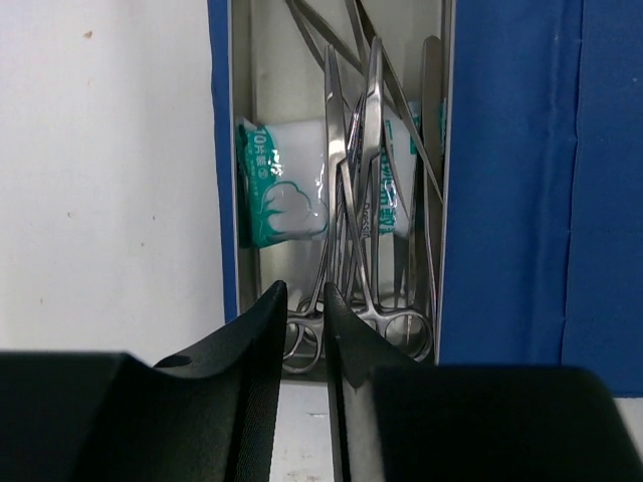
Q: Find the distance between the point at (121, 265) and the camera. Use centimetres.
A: 20.8 centimetres.
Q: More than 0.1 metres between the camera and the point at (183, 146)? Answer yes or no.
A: Yes.
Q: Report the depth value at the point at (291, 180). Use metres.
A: 0.166 metres.
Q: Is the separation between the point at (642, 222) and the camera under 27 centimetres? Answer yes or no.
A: Yes.
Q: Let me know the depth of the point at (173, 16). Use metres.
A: 0.186 metres.
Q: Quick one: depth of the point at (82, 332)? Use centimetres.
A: 21.7 centimetres.
